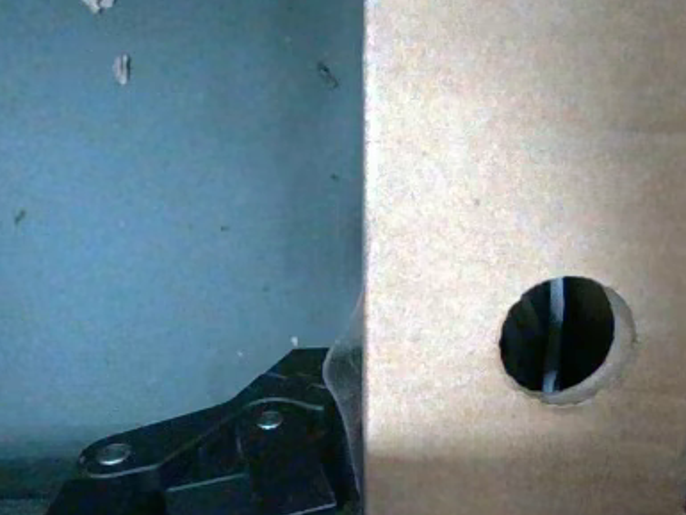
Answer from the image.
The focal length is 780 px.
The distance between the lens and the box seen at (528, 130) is 10.5 cm.
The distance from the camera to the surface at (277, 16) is 22.7 cm.
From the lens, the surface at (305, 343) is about 24.8 cm away.
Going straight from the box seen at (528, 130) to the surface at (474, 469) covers 5.0 cm.
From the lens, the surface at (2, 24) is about 23.1 cm away.
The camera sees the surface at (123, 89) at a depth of 23.4 cm.
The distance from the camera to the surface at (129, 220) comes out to 24.2 cm.
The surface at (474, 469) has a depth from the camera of 11.3 cm.
